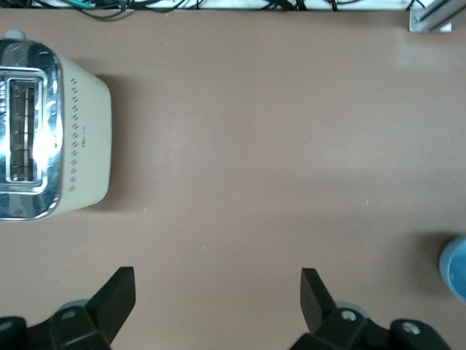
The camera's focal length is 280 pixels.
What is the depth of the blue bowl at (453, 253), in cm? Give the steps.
True span ≈ 9.7 cm
Edge pixels: (452, 240), (452, 292)
Span in pixels = 292 - 240 = 52 px
Depth = focal length × true span / span in pixels = 280 × 9.7 / 52 = 52.2 cm
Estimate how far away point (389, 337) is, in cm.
9.8
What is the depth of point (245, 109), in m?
0.555
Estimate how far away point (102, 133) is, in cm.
50.2
